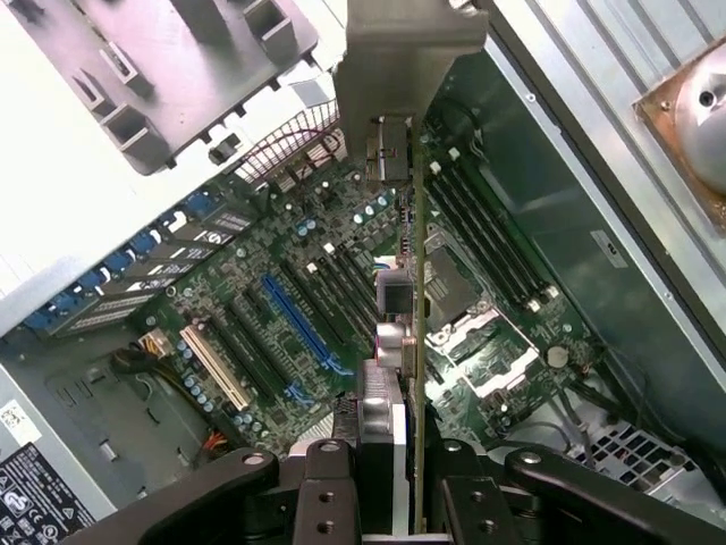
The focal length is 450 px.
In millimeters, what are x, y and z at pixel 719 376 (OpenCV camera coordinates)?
(206, 57, 254)

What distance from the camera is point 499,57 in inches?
9.67

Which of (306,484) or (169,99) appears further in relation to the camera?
(169,99)

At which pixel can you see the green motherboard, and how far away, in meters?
[262, 284], 0.394 meters

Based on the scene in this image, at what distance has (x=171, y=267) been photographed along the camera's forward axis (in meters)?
0.342

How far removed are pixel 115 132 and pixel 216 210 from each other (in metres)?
0.159

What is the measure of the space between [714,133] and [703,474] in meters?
0.283

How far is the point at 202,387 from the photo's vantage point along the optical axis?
0.394m

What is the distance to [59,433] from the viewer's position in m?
0.252

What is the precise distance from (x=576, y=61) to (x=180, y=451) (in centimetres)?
48.5

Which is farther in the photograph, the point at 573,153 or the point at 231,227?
the point at 231,227

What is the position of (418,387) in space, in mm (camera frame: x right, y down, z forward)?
(15, 30, 120)

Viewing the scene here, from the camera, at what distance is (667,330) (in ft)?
0.889

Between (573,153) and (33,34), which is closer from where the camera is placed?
(573,153)

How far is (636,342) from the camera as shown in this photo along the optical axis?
33.1 centimetres

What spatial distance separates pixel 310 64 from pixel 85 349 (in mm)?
305

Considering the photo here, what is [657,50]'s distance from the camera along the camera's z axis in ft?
1.370

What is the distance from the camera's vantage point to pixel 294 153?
359mm
